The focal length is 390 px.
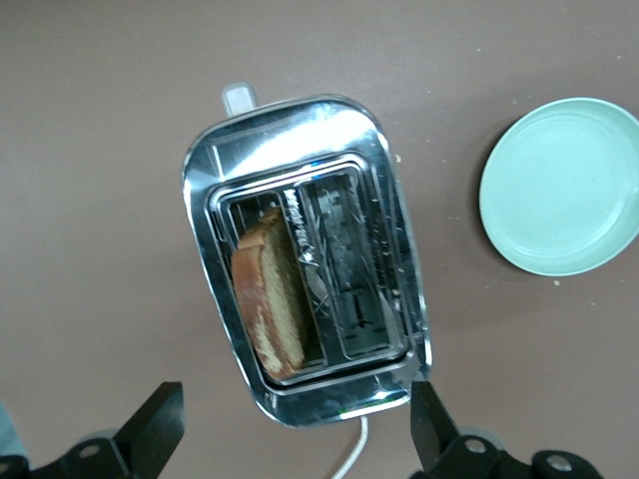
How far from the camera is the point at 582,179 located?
0.444m

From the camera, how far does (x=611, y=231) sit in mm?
451

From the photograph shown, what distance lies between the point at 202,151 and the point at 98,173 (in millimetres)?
252

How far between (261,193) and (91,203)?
0.959 ft

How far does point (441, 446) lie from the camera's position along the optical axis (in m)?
0.112

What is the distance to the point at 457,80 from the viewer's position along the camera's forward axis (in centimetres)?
42.6

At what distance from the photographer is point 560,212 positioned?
0.452 meters

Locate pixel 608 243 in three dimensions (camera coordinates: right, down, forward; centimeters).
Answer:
(33.7, 0.0, 45.2)

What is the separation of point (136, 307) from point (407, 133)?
0.387m

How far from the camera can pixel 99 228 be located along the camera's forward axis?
17.84 inches

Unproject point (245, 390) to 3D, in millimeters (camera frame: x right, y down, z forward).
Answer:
(-101, 191, 501)

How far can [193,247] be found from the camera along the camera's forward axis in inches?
18.09

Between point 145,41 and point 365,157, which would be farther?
point 145,41

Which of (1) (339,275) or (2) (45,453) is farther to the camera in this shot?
(2) (45,453)

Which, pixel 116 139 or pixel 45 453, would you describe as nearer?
pixel 116 139

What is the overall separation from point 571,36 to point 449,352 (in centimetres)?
39.0

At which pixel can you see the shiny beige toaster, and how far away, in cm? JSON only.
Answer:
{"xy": [394, 258], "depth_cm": 27.8}

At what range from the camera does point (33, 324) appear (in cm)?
47.7
